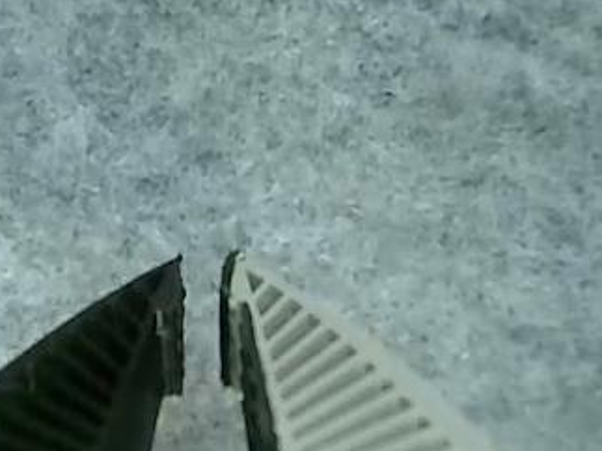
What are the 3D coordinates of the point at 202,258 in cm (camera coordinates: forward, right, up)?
(13.5, -1.6, -0.5)

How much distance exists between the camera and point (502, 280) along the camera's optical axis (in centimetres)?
13.7

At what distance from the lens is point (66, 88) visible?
0.128m

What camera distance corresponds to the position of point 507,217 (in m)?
0.135

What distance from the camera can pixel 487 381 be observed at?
14.1cm

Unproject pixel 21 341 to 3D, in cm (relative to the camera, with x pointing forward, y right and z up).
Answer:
(13.8, -4.6, -1.9)

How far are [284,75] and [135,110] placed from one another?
0.079 feet

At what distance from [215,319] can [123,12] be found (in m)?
0.051

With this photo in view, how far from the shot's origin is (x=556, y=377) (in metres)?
0.141

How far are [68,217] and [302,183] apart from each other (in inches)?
1.50

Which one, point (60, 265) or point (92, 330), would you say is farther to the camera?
point (60, 265)

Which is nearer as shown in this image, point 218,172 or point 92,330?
point 92,330

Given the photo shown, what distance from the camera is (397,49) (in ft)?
0.421

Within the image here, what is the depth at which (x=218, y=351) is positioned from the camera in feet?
0.449

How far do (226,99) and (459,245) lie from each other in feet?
0.141

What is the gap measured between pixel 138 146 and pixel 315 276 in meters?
0.035

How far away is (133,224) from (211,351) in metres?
0.024

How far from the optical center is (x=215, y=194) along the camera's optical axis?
0.132 m

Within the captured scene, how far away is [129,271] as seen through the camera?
13.5 centimetres

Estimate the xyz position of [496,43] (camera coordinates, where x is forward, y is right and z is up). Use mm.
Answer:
(129, 29, 27)

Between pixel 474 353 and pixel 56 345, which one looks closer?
pixel 56 345
